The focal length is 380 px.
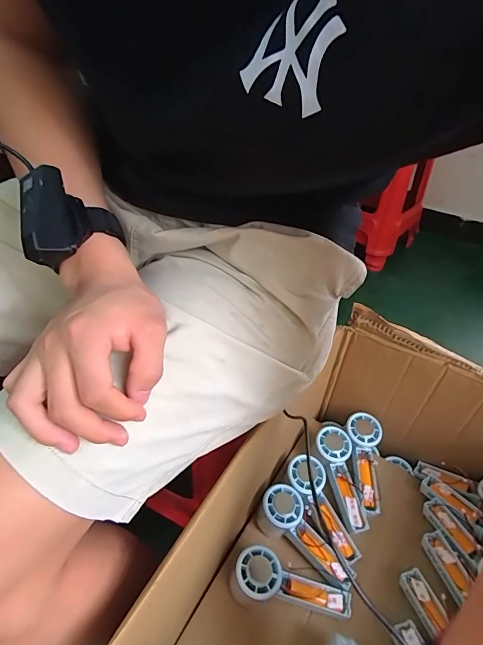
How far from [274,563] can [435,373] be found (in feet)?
1.109

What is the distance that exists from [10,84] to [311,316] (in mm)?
326

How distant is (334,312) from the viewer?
419 millimetres

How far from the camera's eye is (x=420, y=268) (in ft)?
6.313

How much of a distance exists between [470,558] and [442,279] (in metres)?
1.601

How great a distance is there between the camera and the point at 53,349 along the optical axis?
0.816 ft

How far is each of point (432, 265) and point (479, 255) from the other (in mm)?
203

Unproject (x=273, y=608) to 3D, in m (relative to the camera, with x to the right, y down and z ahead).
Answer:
(0.043, 0.377, 0.496)

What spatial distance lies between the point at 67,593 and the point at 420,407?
1.693ft

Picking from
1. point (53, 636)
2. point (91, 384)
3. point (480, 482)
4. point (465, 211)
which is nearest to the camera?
point (91, 384)

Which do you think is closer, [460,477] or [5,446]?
[5,446]

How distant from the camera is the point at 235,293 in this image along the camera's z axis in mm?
339

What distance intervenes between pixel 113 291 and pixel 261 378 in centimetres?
15.7

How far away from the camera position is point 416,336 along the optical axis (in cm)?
53.3

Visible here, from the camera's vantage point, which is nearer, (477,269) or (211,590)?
(211,590)

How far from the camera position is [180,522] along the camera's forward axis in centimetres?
61.8

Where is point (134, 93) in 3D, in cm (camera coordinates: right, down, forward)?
(-7.8, -16.7, 27.4)

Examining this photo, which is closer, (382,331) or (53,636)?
(53,636)

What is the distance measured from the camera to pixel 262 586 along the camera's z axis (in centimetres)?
45.4

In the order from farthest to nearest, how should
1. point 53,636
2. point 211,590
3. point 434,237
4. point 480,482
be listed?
point 434,237
point 480,482
point 211,590
point 53,636

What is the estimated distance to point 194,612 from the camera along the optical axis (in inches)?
18.67

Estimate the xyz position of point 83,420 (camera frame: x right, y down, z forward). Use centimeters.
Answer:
(-10.5, 6.5, 25.0)

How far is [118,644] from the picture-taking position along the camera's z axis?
0.285 m
